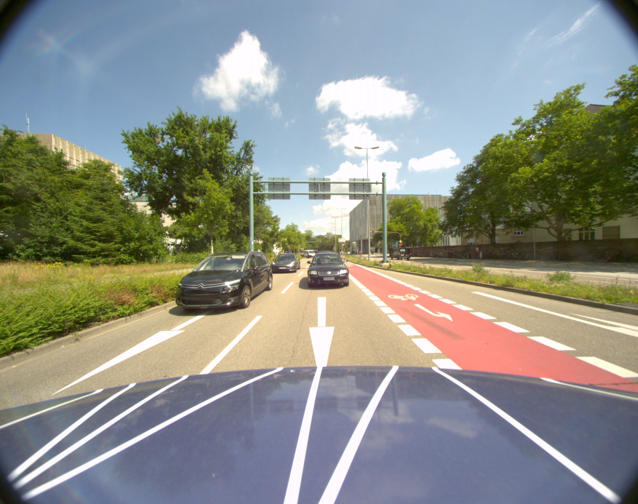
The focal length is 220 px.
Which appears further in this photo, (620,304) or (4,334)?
(620,304)

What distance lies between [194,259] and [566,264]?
3479cm

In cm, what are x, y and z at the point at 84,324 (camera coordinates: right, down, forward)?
(-472, 140, 449)

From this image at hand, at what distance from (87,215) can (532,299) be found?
81.4 feet

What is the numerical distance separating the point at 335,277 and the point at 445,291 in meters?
4.08

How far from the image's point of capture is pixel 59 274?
11.4m

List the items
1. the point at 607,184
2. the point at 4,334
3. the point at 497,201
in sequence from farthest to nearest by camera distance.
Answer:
the point at 497,201
the point at 607,184
the point at 4,334

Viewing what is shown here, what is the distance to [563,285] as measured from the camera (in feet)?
23.7

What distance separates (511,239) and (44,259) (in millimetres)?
67851

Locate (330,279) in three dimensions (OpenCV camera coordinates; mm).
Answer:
(435, 1032, 9252)

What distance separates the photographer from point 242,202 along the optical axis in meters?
28.0

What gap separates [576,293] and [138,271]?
68.7 feet

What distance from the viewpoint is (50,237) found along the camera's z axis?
16.2 metres

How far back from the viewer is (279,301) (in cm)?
767

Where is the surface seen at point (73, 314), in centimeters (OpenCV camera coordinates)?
(-476, 116, 433)

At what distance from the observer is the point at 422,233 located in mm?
60567

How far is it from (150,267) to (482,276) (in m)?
19.8

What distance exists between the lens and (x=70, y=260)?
56.9 ft

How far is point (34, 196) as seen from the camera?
1866 cm

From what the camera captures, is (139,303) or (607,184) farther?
(607,184)

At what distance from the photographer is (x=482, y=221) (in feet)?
107

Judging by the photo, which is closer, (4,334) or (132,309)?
(4,334)

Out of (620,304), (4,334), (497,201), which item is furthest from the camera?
(497,201)
